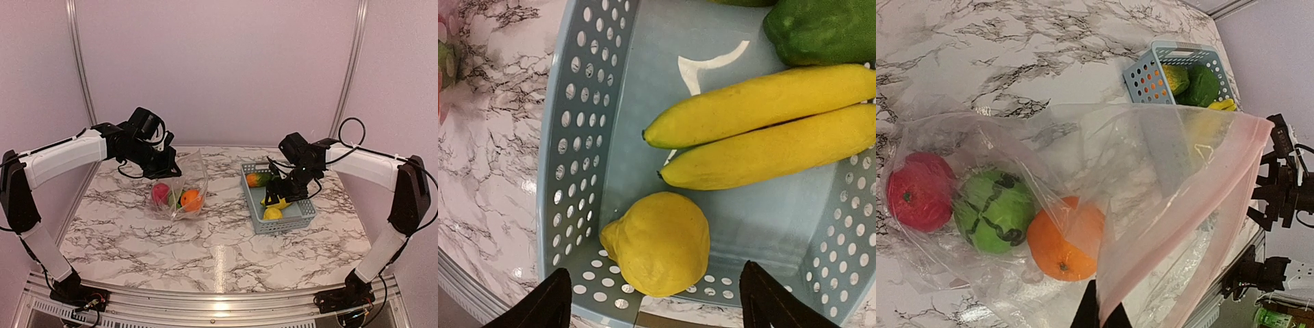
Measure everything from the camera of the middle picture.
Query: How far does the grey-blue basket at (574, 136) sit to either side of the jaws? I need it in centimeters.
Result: Left by 4.5 cm.
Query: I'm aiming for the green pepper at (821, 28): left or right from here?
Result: Right.
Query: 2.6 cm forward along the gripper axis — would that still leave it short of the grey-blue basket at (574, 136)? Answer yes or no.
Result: Yes.
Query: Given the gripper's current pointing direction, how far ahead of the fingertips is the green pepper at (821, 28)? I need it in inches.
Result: ~2.3 in.
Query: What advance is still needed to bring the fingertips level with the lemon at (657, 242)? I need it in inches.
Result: ~1.1 in.
